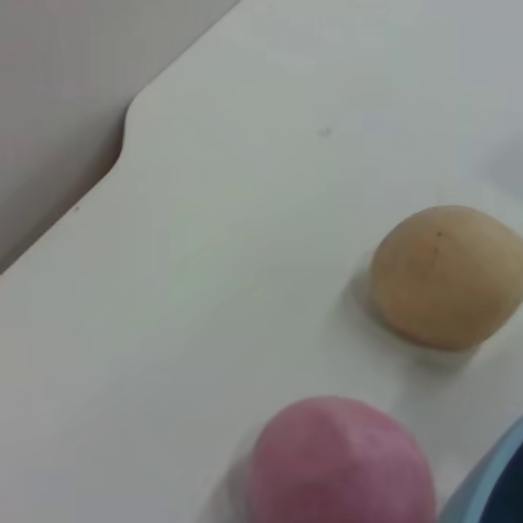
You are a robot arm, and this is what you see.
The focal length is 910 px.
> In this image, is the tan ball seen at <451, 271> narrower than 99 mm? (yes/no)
yes
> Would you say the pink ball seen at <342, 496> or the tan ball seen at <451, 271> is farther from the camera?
tan ball
